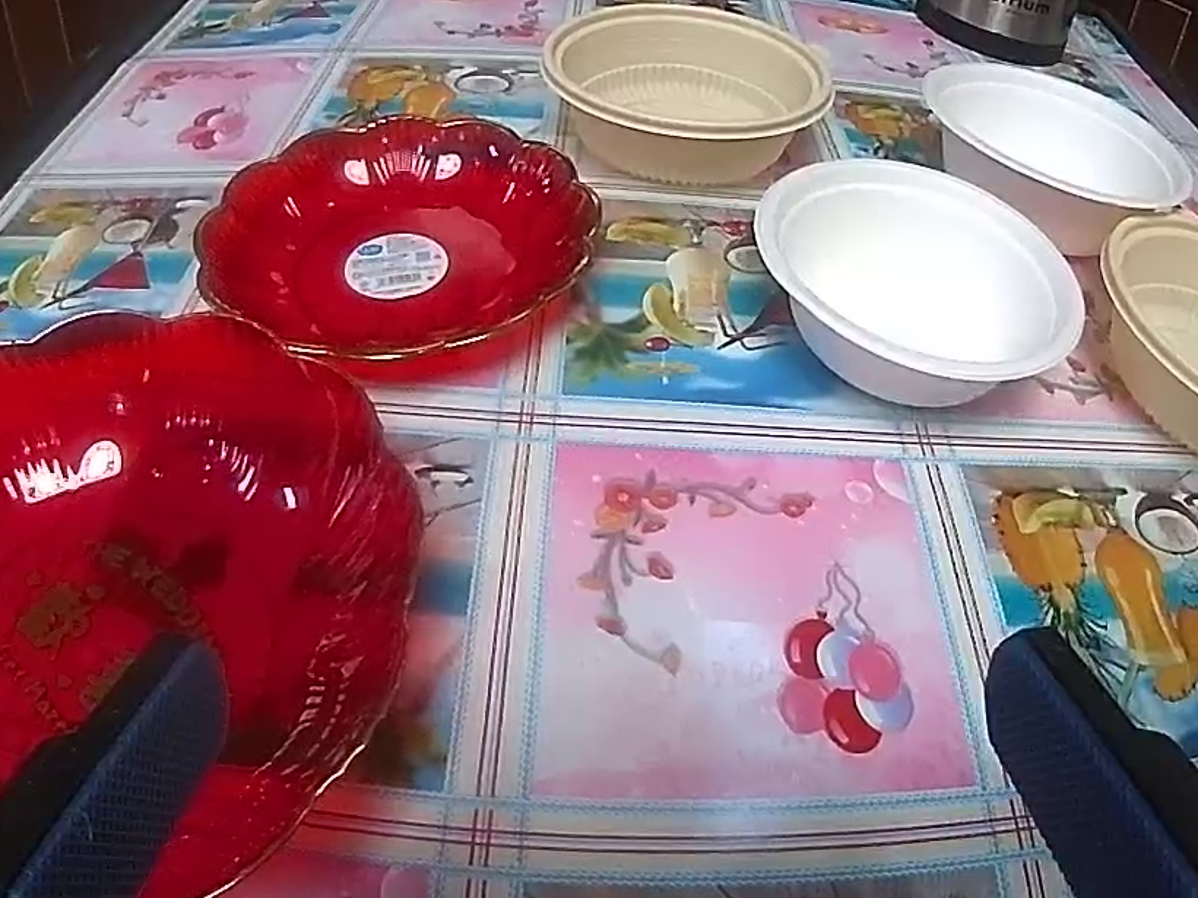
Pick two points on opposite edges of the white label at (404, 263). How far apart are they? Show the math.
Real size ≈ 4.3 cm
Opposite edges: (348, 282), (444, 251)
Size in pixels = √((444 − 348)² + (282 − 251)²) = 101 px
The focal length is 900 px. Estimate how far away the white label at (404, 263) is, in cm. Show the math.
Depth = focal length × real size ÷ size in pixels = 900 × 4.3 ÷ 101 = 38.3 cm
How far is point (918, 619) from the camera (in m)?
0.261
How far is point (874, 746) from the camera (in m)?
0.228
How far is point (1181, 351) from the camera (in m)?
0.370
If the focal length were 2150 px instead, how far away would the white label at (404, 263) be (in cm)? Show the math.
Depth = focal length × real size ÷ size in pixels = 2150 × 4.3 ÷ 101 = 91.5 cm
